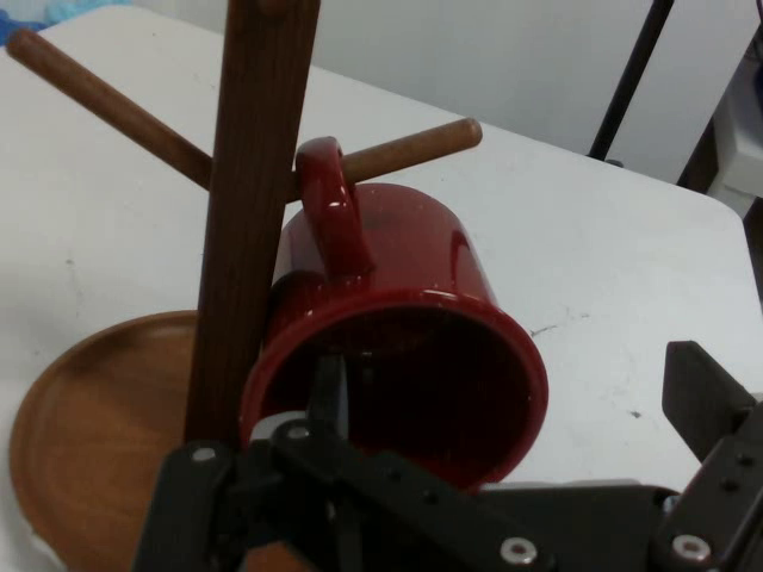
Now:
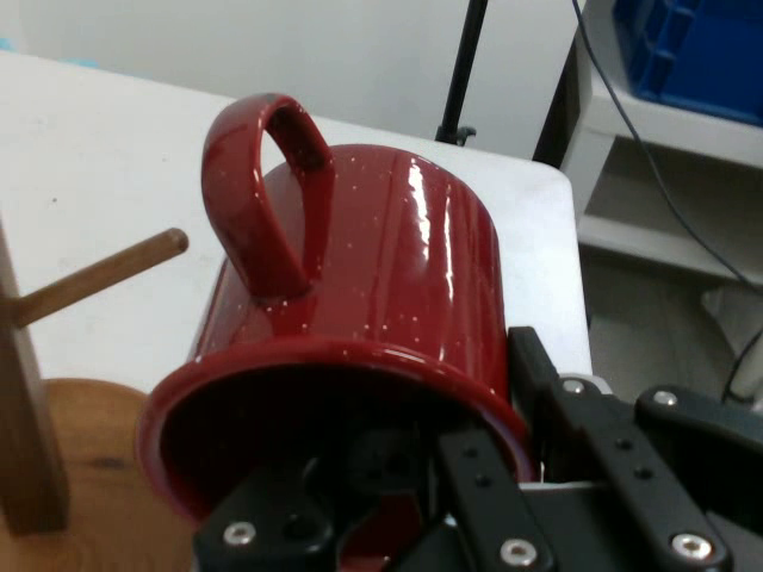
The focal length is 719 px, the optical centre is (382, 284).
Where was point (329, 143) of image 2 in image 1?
[487, 145]
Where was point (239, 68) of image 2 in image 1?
[376, 86]
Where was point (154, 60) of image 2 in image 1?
hidden
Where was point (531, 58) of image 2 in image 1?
[676, 106]
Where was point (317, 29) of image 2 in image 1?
[461, 54]
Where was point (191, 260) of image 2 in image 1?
hidden
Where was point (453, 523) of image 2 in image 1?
on the gripper
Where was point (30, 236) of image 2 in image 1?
hidden
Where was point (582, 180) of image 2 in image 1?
hidden
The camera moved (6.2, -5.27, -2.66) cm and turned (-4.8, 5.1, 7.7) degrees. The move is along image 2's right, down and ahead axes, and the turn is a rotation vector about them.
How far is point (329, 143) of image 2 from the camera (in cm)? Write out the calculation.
Same point in image 1: (487, 145)
Lens distortion: small
With the camera's turn undone = (487, 145) rotated by (4.8, -5.1, -7.7) degrees = (400, 74)
Shift in x = 400 - 329 = 71 px
Pixels from centre = 400 - 382 = 18 px
Depth = (focal length * move right - pixels from centre * move ahead) / shift = (719 * 6.2 - 18 * (-2.66)) / 71 = (4457.8 - (-47.88)) / 71 = 4505.68 / 71 = 63.5 cm
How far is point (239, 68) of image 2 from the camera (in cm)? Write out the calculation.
Same point in image 1: (376, 86)
Lens distortion: small
With the camera's turn undone = (376, 86) rotated by (4.8, -5.1, -7.7) degrees = (279, 25)
Shift in y = 25 - 68 = -43 px
Pixels from centre = 25 - 284 = -259 px
Depth = (focal length * move down - pixels from centre * move ahead) / shift = (719 * (-5.27) - (-259) * (-2.66)) / (-43) = (-3789.13 - 688.94) / (-43) = -4478.07 / (-43) = 104.1 cm
